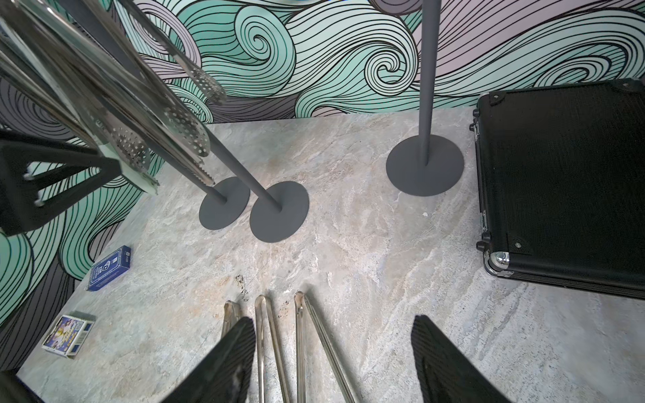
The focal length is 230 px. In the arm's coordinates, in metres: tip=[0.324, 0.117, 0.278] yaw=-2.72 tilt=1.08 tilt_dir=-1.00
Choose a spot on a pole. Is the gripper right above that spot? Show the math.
Pole: at (428, 46)
Where the gripper would land: (383, 355)
Error right in the image ≈ 0.107 m
Error up in the image ≈ 0.288 m
Image right, in the arm's axes = (cos(yaw), sin(yaw)) = (cos(-2.72), sin(-2.72)) = (-0.912, -0.409)
Image up, in the arm's axes = (-sin(yaw), cos(yaw)) = (0.409, -0.912)
Move = error right × image right + error up × image up = 0.107 × (-0.912, -0.409) + 0.288 × (0.409, -0.912) = (0.020, -0.306) m
New position = tip + move = (0.324, 0.117) + (0.020, -0.306) = (0.344, -0.189) m
Distance to move = √(0.020² + (-0.306)²) = 0.307 m
Lined up (within 0.02 m)? 0.307 ≥ 0.02, so no
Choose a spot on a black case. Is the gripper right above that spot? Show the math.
Black case: at (561, 139)
Where the gripper would land: (383, 355)
Error right in the image ≈ 0.296 m
Error up in the image ≈ 0.253 m
Image right, in the arm's axes = (cos(yaw), sin(yaw)) = (cos(-2.72), sin(-2.72)) = (-0.912, -0.409)
Image up, in the arm's axes = (-sin(yaw), cos(yaw)) = (0.409, -0.912)
Move = error right × image right + error up × image up = 0.296 × (-0.912, -0.409) + 0.253 × (0.409, -0.912) = (-0.166, -0.352) m
New position = tip + move = (0.324, 0.117) + (-0.166, -0.352) = (0.158, -0.235) m
Distance to move = √((-0.166)² + (-0.352)²) = 0.389 m
Lined up (within 0.02 m)? 0.389 ≥ 0.02, so no
